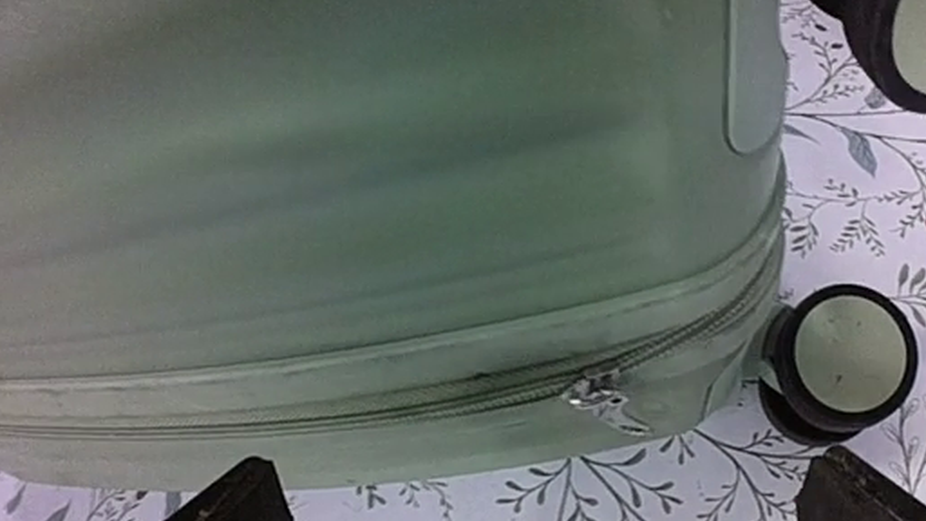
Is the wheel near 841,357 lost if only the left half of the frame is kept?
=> yes
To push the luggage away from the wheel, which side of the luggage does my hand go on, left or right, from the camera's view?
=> right
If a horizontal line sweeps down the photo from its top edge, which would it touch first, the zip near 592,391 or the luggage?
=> the luggage
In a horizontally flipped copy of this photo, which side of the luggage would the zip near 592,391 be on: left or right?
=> left
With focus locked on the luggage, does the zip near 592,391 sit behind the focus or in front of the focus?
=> behind the focus
